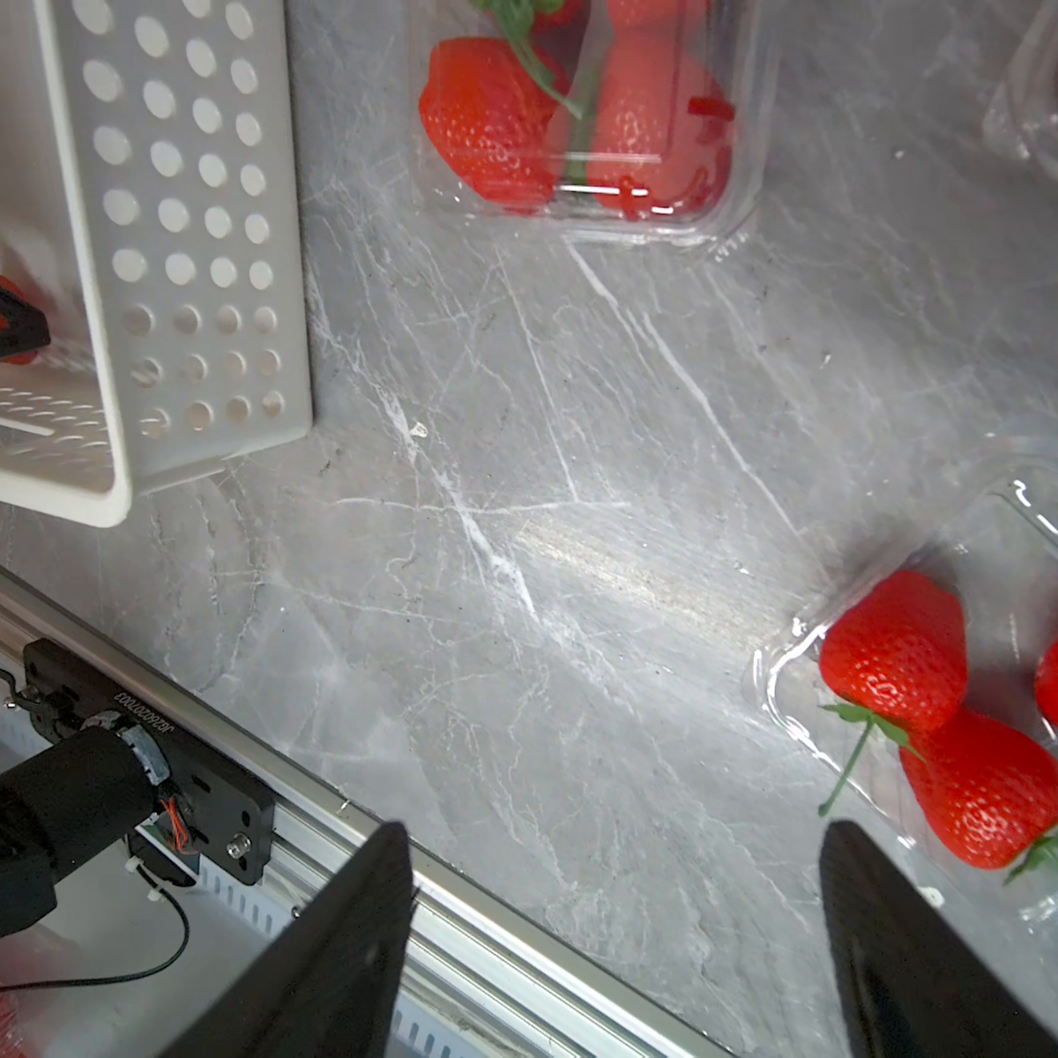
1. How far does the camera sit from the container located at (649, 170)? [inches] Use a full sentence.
In this image, the depth of the container located at (649, 170) is roughly 5.8 in.
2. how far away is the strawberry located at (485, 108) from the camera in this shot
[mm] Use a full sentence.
The strawberry located at (485, 108) appears at a camera distance of 157 mm.
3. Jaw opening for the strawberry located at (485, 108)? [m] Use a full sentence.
The estimated width of the strawberry located at (485, 108) is 0.032 m.
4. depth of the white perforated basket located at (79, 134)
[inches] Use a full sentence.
The camera is separated from the white perforated basket located at (79, 134) by 6.1 in.
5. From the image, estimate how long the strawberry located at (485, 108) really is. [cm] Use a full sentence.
In the real world, the longest dimension of the strawberry located at (485, 108) is about 4.9 cm.
